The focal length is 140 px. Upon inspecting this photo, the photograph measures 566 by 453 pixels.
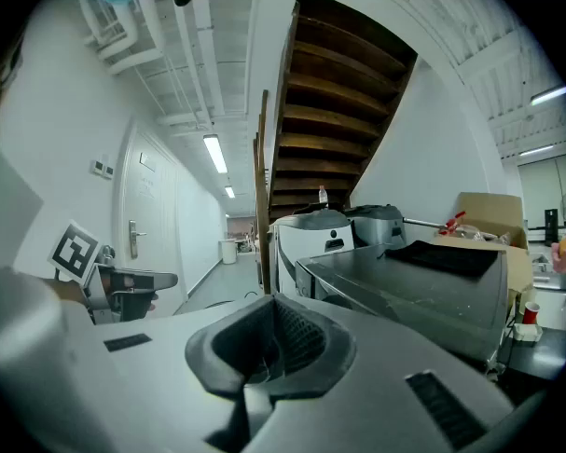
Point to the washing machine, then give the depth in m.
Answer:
(315,240), 0.863 m

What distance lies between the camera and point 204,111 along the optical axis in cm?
113.1

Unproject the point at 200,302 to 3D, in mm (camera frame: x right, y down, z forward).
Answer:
(-1187, 1122, 1732)

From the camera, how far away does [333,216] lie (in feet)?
3.033

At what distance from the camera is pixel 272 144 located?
126.5cm

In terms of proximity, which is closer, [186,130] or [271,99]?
[271,99]

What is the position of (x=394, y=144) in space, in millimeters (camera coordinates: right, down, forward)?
(1230, -878, 1183)

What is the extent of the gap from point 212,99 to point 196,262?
260.8 cm

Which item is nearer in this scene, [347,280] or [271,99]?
[347,280]

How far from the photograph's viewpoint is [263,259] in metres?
1.851

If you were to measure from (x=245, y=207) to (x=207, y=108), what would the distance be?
131.69 inches

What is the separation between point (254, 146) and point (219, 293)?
2370 millimetres

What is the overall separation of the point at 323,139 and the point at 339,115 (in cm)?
30.5

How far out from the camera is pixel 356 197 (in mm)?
1897

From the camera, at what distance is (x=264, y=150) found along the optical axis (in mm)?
1773

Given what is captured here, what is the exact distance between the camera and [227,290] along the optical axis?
2195 mm

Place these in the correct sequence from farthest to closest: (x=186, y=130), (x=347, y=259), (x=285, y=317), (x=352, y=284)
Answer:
(x=186, y=130), (x=347, y=259), (x=352, y=284), (x=285, y=317)

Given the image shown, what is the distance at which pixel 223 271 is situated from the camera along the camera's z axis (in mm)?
3195
